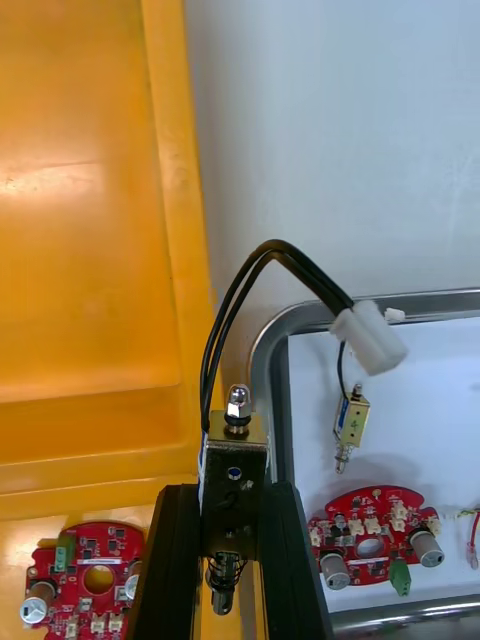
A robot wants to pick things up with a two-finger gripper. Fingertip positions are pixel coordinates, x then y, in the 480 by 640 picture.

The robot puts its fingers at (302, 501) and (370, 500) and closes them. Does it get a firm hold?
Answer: No

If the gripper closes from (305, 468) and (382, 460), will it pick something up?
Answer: No

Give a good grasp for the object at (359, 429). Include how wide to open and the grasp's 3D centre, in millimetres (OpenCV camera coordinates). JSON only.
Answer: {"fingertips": [[317, 429], [370, 433]], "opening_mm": 35, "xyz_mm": [73, 78, 252]}

